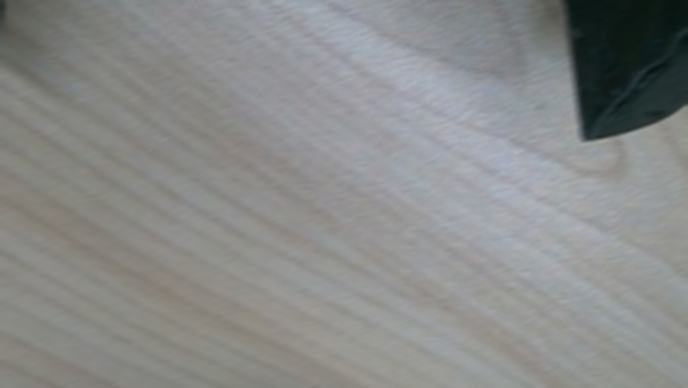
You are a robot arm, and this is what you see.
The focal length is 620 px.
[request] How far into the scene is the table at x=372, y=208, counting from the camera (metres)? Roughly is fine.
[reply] about 0.11 m
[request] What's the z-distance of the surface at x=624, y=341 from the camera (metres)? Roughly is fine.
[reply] about 0.13 m
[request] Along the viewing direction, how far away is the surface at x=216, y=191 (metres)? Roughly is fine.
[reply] about 0.11 m
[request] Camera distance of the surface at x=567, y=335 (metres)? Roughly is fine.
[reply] about 0.13 m
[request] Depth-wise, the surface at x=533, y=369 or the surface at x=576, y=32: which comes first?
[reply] the surface at x=576, y=32
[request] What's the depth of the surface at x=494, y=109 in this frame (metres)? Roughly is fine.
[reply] about 0.10 m
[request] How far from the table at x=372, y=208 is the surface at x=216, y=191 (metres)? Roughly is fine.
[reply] about 0.03 m
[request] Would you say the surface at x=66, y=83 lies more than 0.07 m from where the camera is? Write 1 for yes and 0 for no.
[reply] 1
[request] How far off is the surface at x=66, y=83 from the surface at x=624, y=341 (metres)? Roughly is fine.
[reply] about 0.12 m
